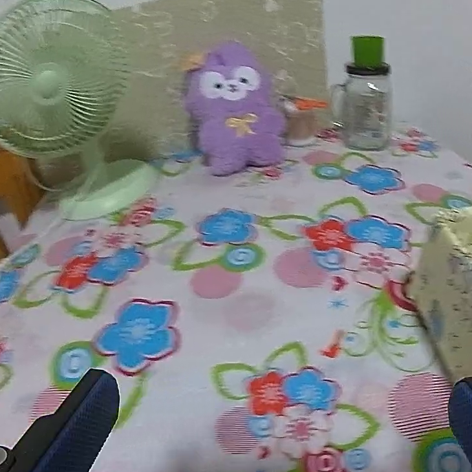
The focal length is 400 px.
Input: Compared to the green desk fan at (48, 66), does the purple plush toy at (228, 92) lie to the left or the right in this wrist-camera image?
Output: right
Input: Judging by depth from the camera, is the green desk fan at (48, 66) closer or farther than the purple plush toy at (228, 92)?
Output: closer
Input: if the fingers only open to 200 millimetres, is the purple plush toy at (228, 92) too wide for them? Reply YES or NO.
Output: NO.
